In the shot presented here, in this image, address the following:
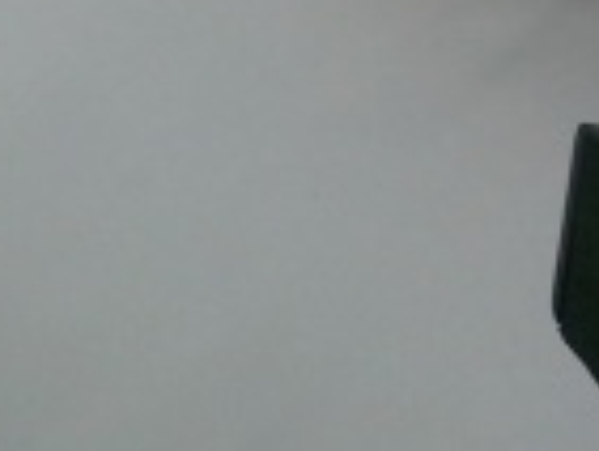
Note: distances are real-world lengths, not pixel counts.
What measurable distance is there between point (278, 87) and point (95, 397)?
0.450 feet

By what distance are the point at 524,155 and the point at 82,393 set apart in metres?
0.16

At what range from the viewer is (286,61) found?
323 millimetres

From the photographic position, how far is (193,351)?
0.23 metres

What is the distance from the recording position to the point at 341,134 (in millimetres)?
297

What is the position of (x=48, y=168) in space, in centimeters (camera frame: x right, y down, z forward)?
(-7.4, -1.7, 26.3)

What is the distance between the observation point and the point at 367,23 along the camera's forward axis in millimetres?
349

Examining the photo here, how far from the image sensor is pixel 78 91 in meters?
0.29

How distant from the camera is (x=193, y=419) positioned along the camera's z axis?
211 mm

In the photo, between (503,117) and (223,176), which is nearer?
(223,176)

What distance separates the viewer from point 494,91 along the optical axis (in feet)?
1.07

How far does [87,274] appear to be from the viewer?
237mm

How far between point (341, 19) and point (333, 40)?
0.051 feet

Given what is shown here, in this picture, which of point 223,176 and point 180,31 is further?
point 180,31

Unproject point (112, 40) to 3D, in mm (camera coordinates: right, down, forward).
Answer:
(-67, -66, 318)

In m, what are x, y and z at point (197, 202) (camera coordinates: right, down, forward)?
(-0.030, -0.007, 0.263)

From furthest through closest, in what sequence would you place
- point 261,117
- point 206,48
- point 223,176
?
point 206,48 → point 261,117 → point 223,176

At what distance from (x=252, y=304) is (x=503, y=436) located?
0.213ft

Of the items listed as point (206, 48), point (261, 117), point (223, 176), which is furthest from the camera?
point (206, 48)

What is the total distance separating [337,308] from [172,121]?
0.09 meters

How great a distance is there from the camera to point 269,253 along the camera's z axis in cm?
25.3

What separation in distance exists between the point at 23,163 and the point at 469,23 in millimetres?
184

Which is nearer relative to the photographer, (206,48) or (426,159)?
(426,159)
